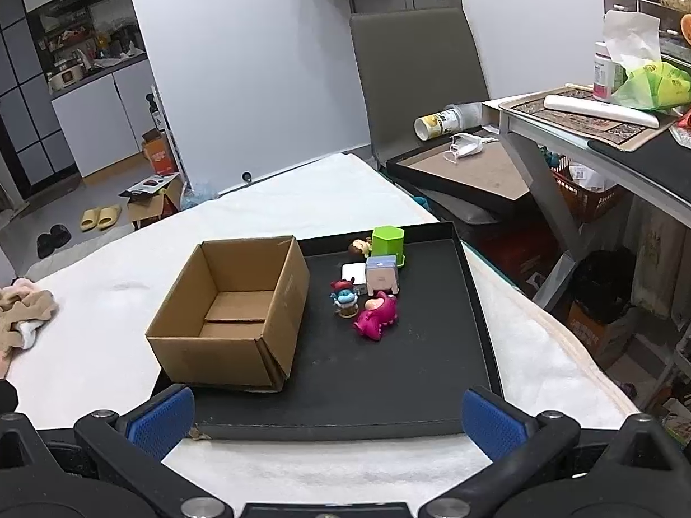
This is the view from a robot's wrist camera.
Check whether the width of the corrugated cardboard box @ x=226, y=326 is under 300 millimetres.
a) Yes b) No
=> a
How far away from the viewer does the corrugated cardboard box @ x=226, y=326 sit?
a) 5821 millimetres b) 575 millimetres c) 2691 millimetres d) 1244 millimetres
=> b
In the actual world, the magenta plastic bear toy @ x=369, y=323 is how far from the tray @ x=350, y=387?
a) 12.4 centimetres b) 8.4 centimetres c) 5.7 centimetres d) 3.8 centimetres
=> b
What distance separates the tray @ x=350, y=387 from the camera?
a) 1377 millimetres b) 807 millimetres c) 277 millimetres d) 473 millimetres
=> d
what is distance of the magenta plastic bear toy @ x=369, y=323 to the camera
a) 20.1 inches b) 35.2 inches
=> a
